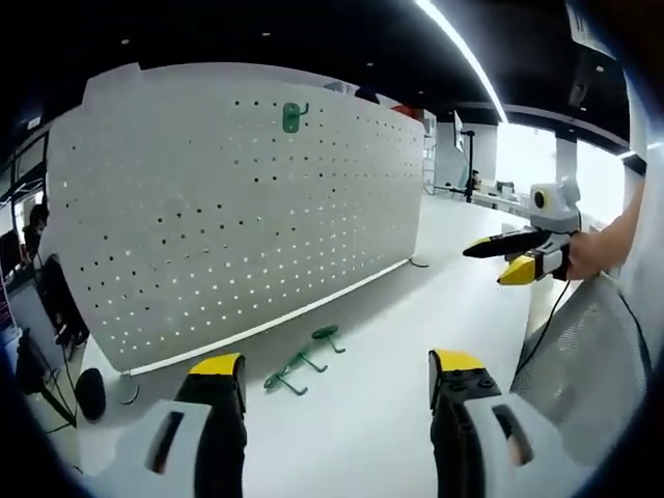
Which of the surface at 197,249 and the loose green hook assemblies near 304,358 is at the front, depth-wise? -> the surface at 197,249
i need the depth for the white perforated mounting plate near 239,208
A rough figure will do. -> 25 cm
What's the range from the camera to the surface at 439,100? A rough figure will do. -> 346 cm
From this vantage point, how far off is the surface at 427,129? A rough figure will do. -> 396 cm
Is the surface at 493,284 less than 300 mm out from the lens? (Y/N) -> N
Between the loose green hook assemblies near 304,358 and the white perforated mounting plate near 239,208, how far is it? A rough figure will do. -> 22 cm
